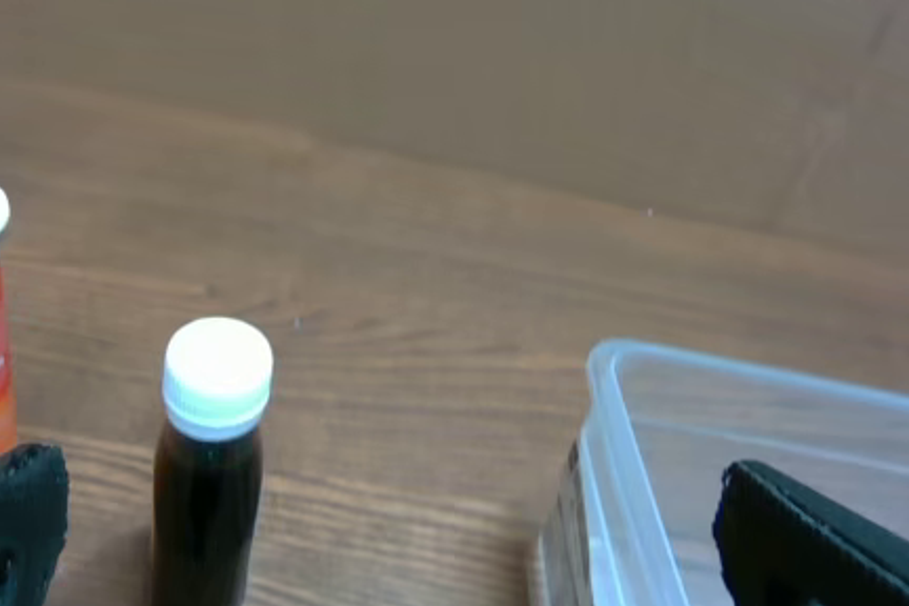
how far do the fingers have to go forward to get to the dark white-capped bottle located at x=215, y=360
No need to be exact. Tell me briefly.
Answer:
Approximately 8 centimetres.
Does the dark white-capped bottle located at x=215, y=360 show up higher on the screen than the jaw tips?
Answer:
Yes.
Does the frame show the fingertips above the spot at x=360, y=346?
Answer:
No.
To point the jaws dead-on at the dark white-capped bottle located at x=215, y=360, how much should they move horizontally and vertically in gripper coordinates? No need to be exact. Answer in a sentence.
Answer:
Go 5 centimetres to the left and 4 centimetres down.
